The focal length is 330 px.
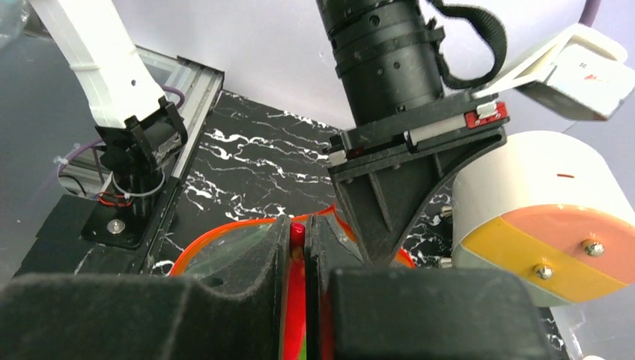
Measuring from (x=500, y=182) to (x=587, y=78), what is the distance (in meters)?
0.341

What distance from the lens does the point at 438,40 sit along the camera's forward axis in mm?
191

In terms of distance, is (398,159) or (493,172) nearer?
(398,159)

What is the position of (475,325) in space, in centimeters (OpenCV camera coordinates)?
(1.5, 1.4, 3.1)

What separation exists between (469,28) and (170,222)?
57.9cm

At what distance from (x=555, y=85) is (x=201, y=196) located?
0.448 metres

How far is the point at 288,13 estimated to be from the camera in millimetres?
562

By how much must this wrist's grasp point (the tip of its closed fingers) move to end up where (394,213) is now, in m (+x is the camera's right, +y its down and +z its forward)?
(0.057, 0.002, 0.060)

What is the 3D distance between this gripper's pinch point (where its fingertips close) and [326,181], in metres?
0.453

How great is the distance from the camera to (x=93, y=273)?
38.1 centimetres

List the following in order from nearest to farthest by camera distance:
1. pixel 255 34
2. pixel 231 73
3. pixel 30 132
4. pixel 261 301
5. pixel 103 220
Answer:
pixel 261 301
pixel 103 220
pixel 30 132
pixel 255 34
pixel 231 73

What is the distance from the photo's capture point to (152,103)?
357mm

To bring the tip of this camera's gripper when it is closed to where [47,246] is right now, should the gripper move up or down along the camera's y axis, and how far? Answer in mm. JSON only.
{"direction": "down", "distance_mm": 57}

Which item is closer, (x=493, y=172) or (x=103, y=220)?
(x=103, y=220)

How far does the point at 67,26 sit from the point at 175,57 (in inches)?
15.27

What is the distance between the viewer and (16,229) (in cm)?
37.9

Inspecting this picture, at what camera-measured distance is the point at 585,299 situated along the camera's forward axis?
0.494 meters

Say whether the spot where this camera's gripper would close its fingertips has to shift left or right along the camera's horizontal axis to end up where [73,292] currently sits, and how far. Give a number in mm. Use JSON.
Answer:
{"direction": "left", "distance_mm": 16}

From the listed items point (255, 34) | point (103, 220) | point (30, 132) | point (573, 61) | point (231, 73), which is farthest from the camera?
point (231, 73)

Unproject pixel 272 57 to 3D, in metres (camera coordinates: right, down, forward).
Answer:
(-0.089, -0.244, 0.629)

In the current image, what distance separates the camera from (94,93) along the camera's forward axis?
0.325m

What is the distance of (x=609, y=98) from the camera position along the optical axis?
0.520 ft

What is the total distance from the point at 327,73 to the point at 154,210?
408mm

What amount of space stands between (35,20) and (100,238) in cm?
44.7

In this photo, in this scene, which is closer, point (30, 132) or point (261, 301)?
point (261, 301)

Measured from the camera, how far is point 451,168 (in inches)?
7.48

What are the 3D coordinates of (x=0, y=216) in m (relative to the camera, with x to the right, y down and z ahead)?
(-0.377, 0.039, 0.382)
